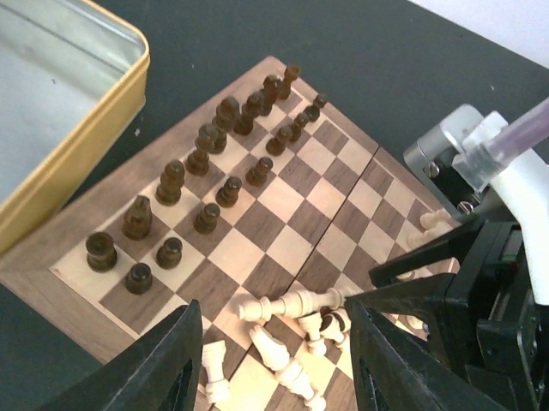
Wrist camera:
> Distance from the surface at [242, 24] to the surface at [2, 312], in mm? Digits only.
345
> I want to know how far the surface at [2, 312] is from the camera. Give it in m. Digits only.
0.191
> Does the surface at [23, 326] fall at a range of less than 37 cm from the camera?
Yep.
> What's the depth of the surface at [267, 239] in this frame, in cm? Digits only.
24.9
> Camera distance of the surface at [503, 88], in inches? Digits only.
22.7
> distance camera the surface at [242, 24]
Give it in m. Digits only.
0.375
